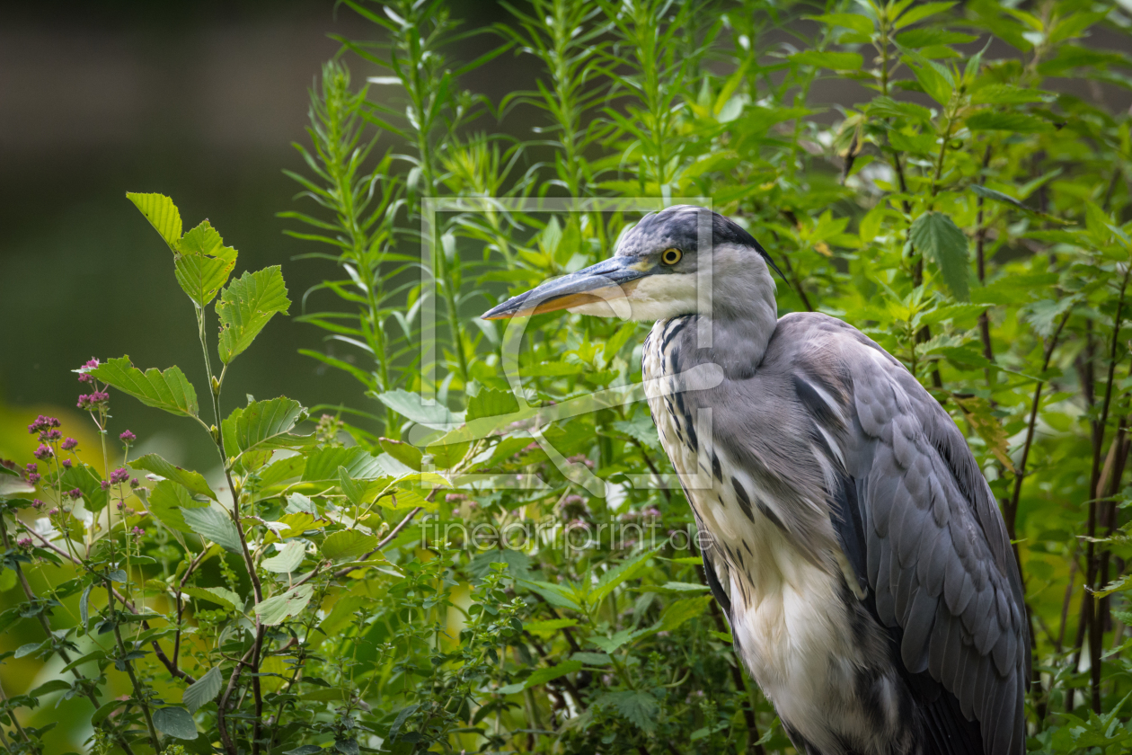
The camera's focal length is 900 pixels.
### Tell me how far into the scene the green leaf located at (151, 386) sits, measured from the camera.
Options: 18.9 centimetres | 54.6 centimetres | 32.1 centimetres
54.6 centimetres

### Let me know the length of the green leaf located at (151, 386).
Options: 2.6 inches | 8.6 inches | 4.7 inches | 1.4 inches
2.6 inches

